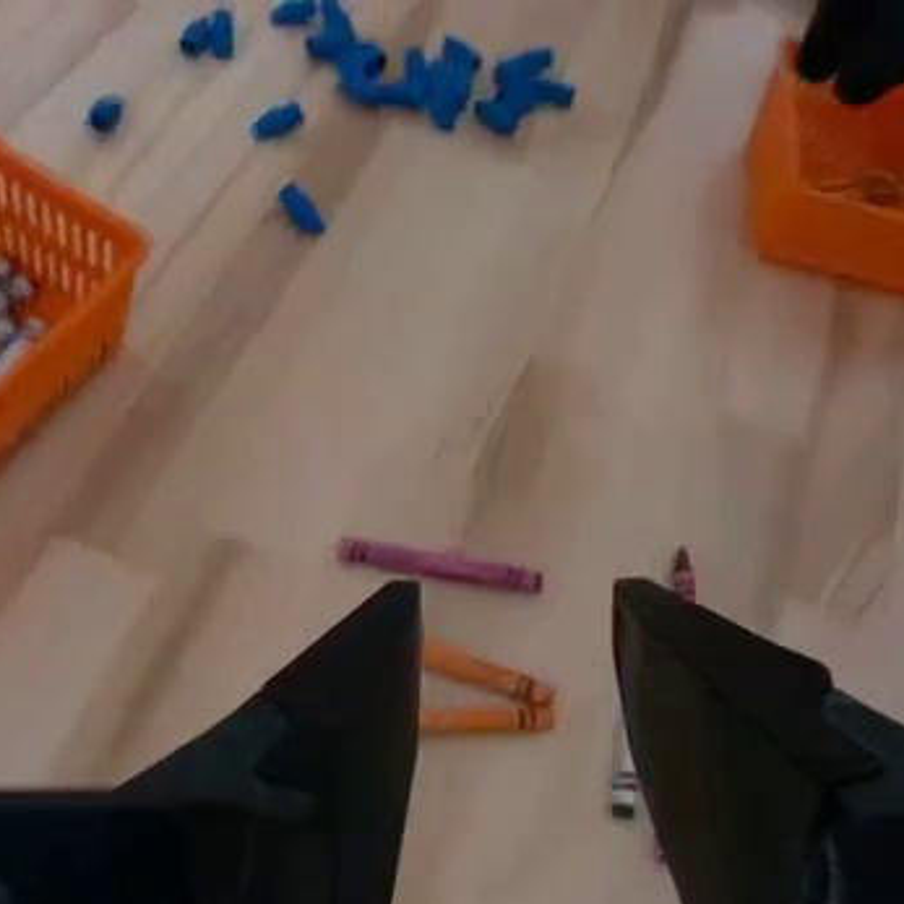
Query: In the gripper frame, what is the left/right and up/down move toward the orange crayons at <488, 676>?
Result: Right: 0.3 cm / down: 12.0 cm.
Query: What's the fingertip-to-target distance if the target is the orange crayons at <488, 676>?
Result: About 20.9 cm.
